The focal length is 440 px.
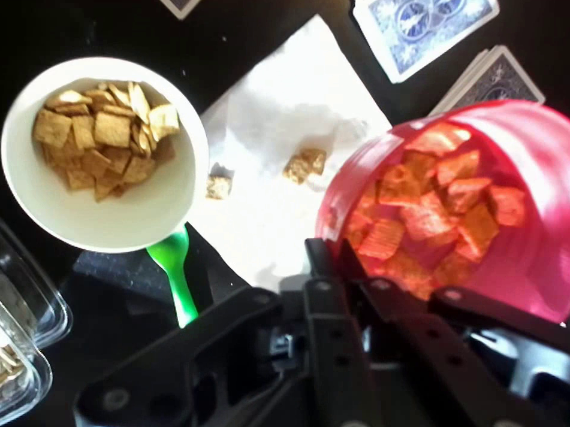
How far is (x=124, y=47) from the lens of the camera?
11.23 inches

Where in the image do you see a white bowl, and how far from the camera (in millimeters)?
(133, 216), 289 millimeters

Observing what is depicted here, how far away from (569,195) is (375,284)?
10.3 centimetres

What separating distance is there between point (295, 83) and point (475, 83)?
0.140 metres

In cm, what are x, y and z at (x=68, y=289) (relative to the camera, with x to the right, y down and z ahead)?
(-17.1, 6.0, 33.4)

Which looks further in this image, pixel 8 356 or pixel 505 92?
pixel 505 92

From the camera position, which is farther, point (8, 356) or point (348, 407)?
point (8, 356)

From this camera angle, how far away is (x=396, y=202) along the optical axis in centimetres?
19.4

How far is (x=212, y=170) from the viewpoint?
1.070 ft

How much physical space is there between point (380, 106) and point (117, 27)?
195 mm

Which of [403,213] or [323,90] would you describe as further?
[323,90]

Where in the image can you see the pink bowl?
(564,172)

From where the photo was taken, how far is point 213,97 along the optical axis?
0.309 meters

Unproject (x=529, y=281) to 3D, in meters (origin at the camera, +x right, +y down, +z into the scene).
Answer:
(0.104, 0.029, 0.197)

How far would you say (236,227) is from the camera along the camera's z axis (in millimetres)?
347

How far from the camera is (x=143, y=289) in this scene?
0.350m

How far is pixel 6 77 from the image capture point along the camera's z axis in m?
0.275

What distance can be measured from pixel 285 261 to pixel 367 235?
7.10 inches

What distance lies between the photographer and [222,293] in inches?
14.51
